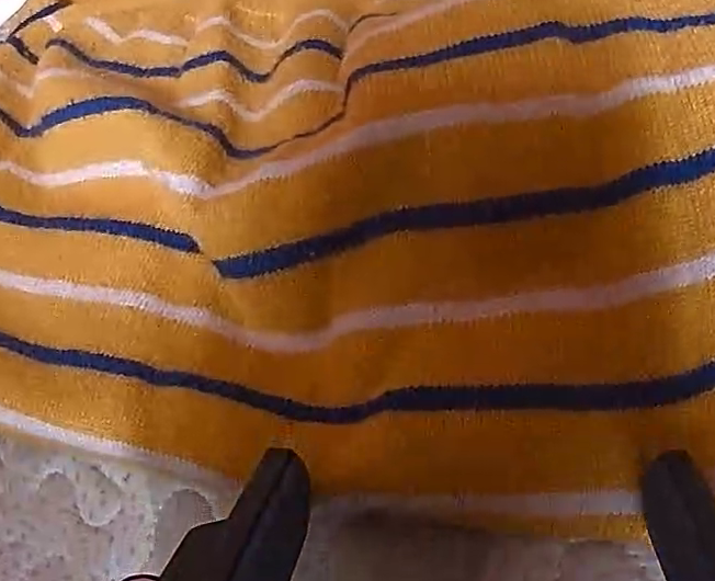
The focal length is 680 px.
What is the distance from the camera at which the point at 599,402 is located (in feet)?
0.382

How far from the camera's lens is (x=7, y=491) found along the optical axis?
0.564 ft

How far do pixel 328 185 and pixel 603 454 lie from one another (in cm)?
8.0

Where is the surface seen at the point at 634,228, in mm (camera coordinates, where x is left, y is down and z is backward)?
(-53, -12, -122)

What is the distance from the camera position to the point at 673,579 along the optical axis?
8.8cm

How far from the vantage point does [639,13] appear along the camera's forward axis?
0.452ft

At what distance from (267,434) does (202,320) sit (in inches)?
1.38

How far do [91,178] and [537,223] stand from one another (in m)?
0.133

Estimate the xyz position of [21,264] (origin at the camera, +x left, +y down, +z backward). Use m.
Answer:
(0.105, -0.007, -0.189)

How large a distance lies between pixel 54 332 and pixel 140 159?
5.3cm

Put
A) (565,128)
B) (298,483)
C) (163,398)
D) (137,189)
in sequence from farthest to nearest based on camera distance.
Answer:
1. (137,189)
2. (163,398)
3. (565,128)
4. (298,483)

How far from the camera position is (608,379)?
117 mm

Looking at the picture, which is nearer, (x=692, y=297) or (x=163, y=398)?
(x=692, y=297)

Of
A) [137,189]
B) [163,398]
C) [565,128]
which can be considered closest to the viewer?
[565,128]

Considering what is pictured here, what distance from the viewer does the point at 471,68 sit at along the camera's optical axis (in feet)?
0.462

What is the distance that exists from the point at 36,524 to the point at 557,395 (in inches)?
5.54

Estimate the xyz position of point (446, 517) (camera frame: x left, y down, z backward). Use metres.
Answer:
(-0.017, 0.045, -0.127)

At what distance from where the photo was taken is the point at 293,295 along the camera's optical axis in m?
0.150

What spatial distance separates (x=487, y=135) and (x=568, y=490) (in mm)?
73

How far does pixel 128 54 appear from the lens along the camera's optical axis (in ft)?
0.770

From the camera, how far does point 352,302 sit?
0.469 feet

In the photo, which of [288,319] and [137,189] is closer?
[288,319]
